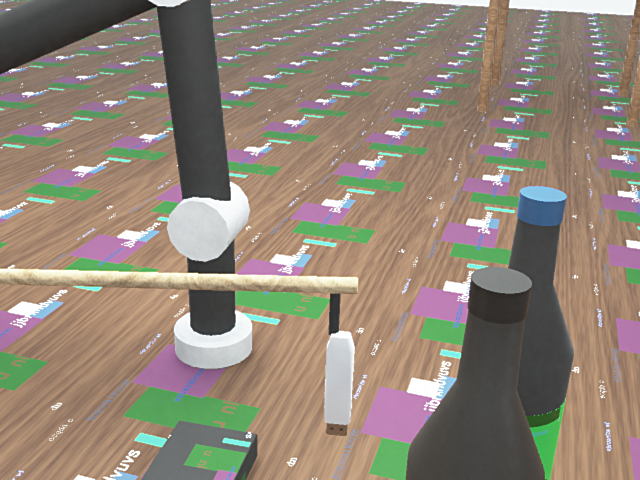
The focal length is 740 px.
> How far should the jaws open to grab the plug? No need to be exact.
Approx. 10 millimeters
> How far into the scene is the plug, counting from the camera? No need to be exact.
Approx. 281 millimeters
